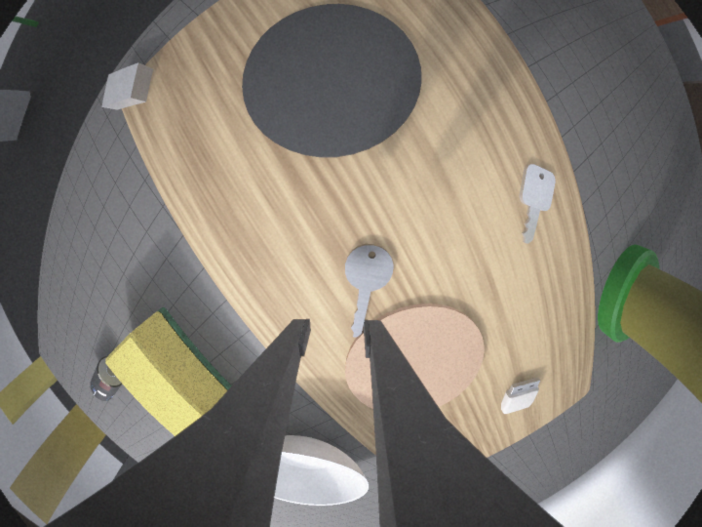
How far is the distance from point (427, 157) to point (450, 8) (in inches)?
3.95

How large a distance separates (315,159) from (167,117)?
100 millimetres

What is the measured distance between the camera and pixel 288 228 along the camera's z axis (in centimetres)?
13.3

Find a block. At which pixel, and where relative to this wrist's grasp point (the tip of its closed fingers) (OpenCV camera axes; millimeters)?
(128, 87), offset (-130, -130, -9)

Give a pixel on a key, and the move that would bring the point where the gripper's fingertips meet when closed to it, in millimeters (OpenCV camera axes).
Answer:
(367, 277), offset (14, -16, 39)

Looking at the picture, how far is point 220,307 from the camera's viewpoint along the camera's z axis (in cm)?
15.0

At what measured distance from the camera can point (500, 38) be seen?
94 millimetres

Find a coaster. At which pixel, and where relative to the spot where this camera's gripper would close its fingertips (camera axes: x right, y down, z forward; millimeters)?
(428, 349), offset (54, 30, 53)

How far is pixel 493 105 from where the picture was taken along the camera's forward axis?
109 mm

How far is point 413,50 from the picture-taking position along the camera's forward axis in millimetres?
98

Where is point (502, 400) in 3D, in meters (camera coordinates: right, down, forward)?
(0.128, 0.116, 0.172)

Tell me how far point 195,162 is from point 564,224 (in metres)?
0.229

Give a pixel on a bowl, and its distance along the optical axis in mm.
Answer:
[317, 474], 198 mm

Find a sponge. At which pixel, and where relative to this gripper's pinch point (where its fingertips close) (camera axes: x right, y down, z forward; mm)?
[167, 372], offset (-111, 45, 28)

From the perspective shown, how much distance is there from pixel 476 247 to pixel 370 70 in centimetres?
10.9

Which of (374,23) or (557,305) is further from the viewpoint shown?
(557,305)

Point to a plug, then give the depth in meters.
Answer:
(520, 395), 0.160 meters

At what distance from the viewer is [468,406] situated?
0.573 feet

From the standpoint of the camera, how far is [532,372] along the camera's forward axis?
165 millimetres

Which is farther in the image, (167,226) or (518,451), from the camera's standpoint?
(518,451)

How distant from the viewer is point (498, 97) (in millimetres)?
107

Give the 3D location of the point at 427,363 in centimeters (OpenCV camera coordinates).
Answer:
(4.9, 6.5, 15.4)

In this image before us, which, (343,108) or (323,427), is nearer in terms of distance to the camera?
(343,108)
